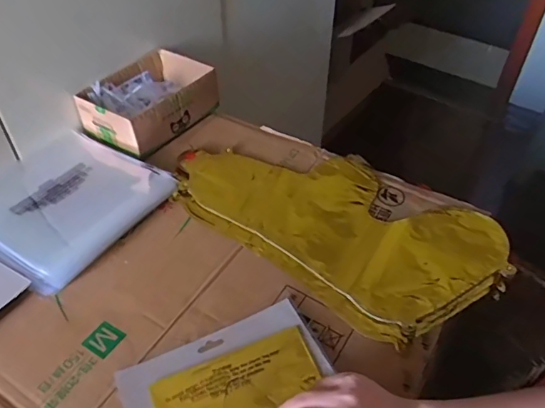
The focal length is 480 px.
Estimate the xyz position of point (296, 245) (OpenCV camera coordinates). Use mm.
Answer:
(30, 51, 597)

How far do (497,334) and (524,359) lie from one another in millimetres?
56

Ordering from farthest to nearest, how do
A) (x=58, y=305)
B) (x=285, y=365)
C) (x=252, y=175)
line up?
(x=252, y=175), (x=58, y=305), (x=285, y=365)

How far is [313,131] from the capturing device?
5.060ft

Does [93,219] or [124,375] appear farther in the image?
[93,219]

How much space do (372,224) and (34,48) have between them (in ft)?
1.97

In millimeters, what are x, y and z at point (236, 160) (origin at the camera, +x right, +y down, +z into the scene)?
(-53, -63, 708)

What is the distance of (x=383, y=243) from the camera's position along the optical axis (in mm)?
616

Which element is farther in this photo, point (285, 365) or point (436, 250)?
point (436, 250)

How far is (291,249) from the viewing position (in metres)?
0.59

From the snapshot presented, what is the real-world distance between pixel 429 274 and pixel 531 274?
42.3 cm

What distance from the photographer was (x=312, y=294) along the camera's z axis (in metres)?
0.55

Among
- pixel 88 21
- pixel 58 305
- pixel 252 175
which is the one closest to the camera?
pixel 58 305

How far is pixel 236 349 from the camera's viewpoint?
0.49 metres

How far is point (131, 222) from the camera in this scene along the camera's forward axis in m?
0.62

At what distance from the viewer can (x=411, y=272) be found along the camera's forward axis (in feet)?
1.93

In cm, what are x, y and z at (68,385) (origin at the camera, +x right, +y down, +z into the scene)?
(-19.9, 17.7, 47.0)

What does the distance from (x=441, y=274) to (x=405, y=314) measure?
0.278ft

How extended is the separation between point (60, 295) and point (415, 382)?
39.7 cm

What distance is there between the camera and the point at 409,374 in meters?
0.50

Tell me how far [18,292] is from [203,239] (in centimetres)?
21.7

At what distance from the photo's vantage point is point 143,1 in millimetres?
850

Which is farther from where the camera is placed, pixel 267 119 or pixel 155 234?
pixel 267 119
